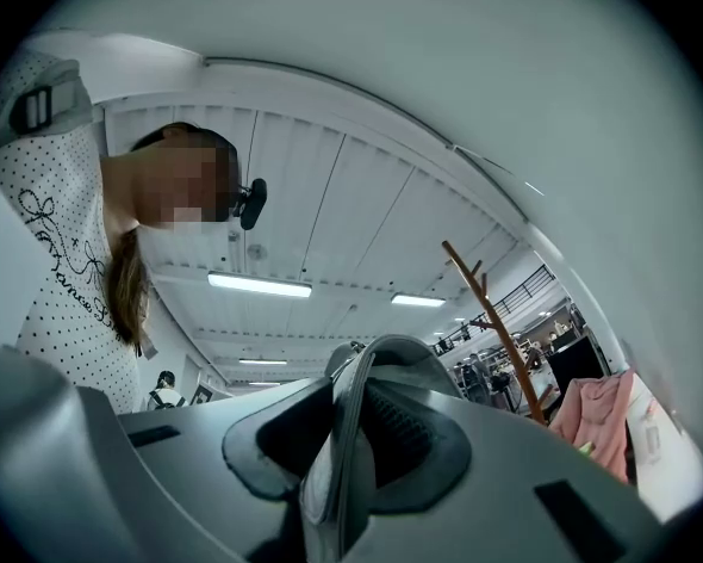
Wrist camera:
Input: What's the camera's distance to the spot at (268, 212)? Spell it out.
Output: One hundred sixty-six centimetres.
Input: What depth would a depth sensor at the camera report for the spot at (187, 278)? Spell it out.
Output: One hundred ninety-two centimetres.
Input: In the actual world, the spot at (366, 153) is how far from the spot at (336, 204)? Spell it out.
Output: Fifty-six centimetres.
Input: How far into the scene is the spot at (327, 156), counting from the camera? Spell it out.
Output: One hundred thirty-nine centimetres.
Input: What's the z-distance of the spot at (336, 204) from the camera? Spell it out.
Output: One hundred seventy-five centimetres.
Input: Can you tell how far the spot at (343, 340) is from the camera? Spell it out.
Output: Four hundred twenty-four centimetres.
